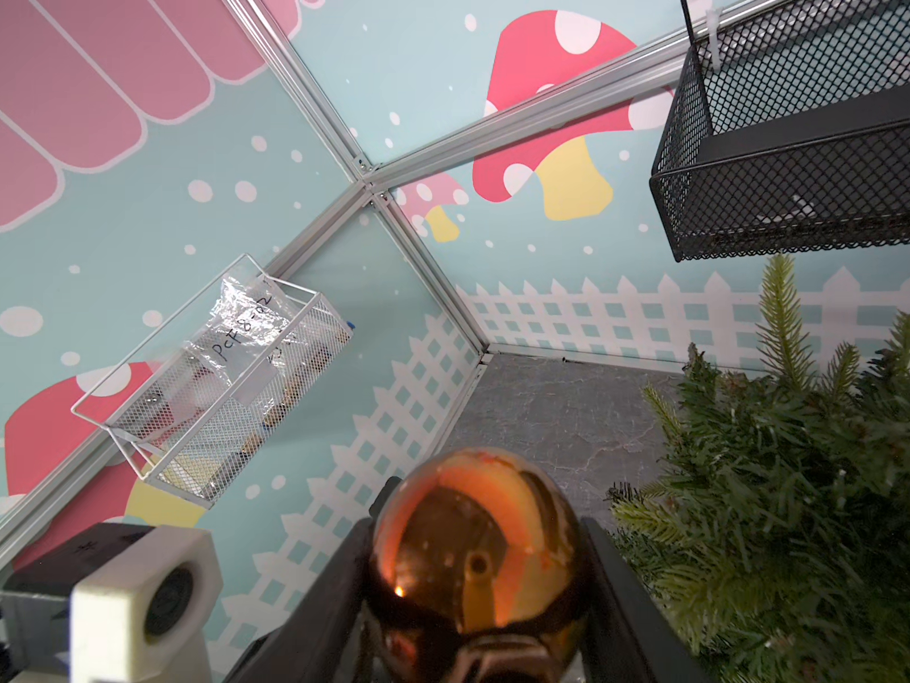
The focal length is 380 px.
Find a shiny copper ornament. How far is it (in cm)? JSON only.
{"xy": [479, 572], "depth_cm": 6.9}
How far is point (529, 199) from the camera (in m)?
0.564
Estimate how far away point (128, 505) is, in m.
0.478
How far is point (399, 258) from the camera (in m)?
0.762
